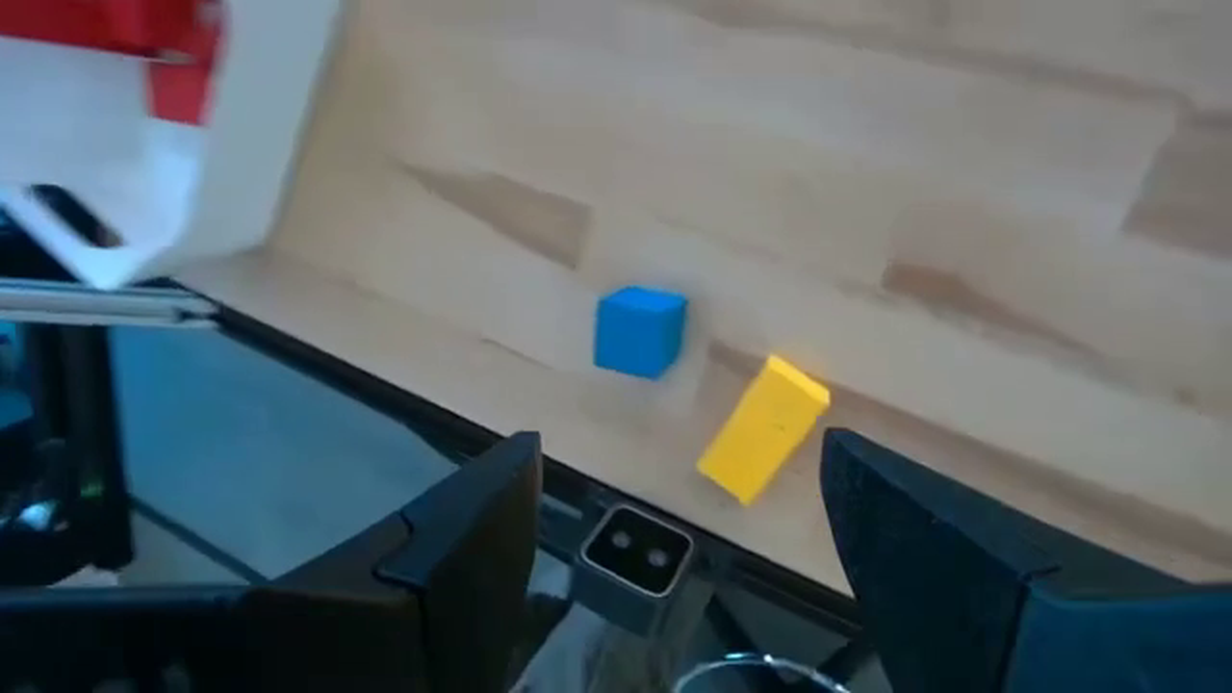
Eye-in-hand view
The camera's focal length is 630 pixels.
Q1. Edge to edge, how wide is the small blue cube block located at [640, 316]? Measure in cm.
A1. Approximately 3.7 cm

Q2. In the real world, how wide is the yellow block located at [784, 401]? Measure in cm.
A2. Approximately 2.9 cm

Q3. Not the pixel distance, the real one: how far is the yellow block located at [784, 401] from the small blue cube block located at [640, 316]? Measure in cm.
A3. Approximately 6.9 cm

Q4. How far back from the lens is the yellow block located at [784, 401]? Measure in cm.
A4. Approximately 25.6 cm

